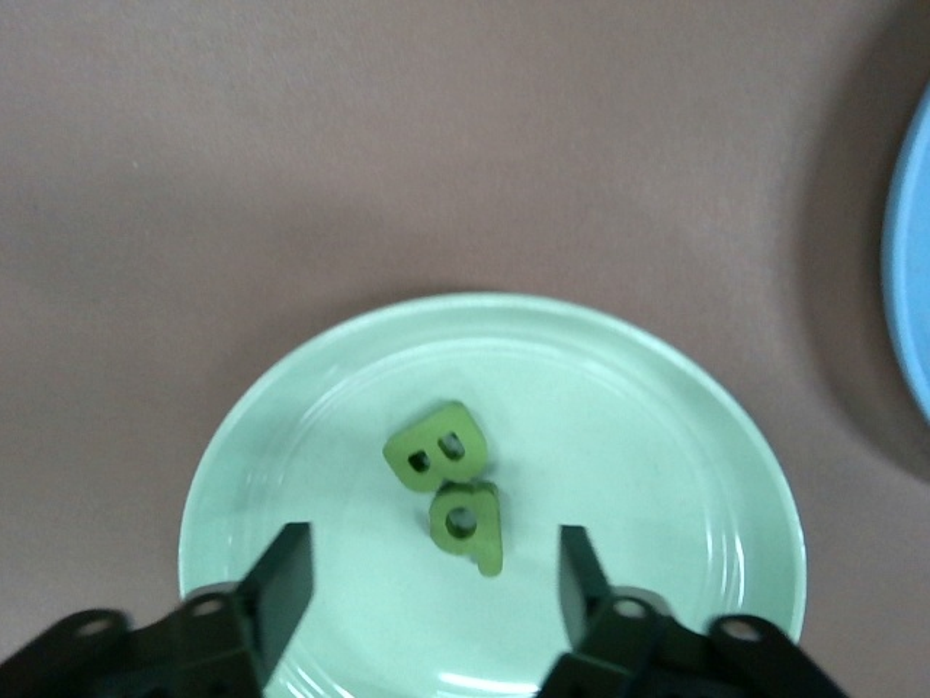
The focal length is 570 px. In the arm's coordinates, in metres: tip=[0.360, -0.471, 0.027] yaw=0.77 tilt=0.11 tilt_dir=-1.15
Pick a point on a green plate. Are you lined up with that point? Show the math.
Green plate: at (292, 438)
Going straight down, the gripper lands at: (440, 530)
Gap right in the image ≈ -0.049 m
Gap up in the image ≈ 0.030 m
Image right, in the arm's axes = (cos(yaw), sin(yaw)) = (cos(0.77), sin(0.77)) = (0.718, 0.696)
Image up, in the arm's axes = (-sin(yaw), cos(yaw)) = (-0.696, 0.718)
Move = gap right × image right + gap up × image up = -0.049 × (0.718, 0.696) + 0.030 × (-0.696, 0.718) = (-0.056, -0.013) m
Goal = tip + move = (0.360, -0.471) + (-0.056, -0.013) = (0.304, -0.484) m
Length of the move = √((-0.056)² + (-0.013)²) = 0.057 m
Lined up (within 0.02 m)? 0.057 ≥ 0.02, so no
